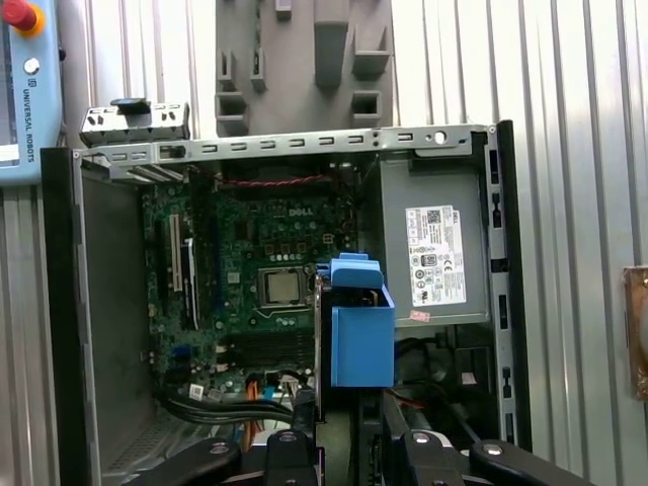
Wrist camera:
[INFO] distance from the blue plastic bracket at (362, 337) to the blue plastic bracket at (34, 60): 50.3 cm.
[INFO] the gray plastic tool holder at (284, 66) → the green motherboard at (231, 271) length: 24.7 cm.
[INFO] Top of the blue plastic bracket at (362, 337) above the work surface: 35.1 cm.
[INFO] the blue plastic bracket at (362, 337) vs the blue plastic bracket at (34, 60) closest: The blue plastic bracket at (362, 337).
